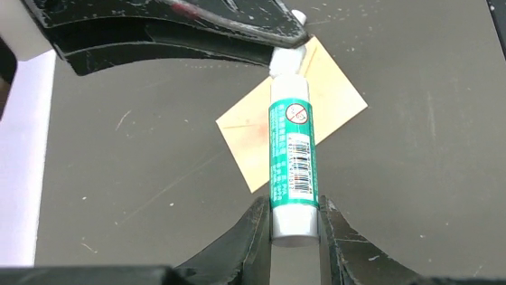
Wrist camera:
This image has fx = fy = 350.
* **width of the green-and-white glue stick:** 1.9 cm
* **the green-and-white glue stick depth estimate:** 14.6 cm
